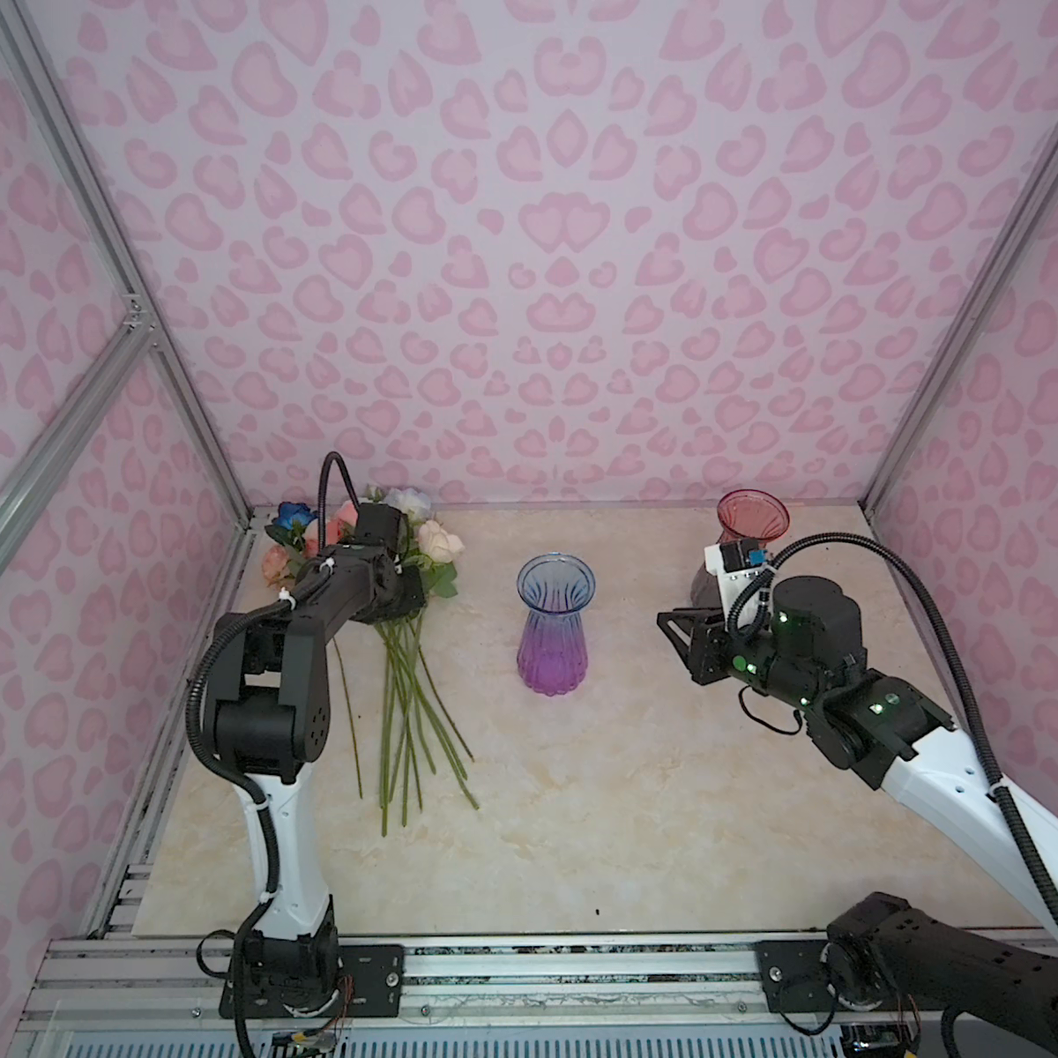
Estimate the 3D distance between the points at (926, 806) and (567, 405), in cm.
78.6
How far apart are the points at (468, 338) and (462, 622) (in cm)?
44.7
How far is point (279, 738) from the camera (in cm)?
55.7
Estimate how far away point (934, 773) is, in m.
0.494
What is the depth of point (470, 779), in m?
0.907
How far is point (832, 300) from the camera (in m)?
0.966
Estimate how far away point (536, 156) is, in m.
0.834
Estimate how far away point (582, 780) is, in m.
0.909
